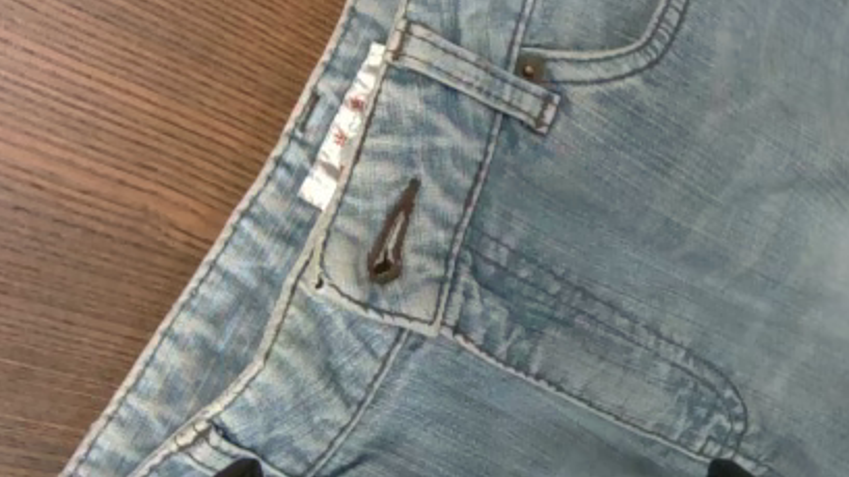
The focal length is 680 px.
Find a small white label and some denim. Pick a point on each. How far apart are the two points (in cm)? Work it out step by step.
Small white label: at (345, 129), depth ≈ 19.7 cm
Denim: at (777, 245), depth ≈ 24.7 cm
Difference across the image ≈ 15.1 cm
Depth difference = 24.7 − 19.7 = 5.0 cm
Total distance = √(difference across the image² + depth difference²) = √(15.1² + 5.0²) = 15.9 cm
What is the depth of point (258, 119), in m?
0.194
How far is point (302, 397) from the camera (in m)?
0.200
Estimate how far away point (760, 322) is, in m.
0.249
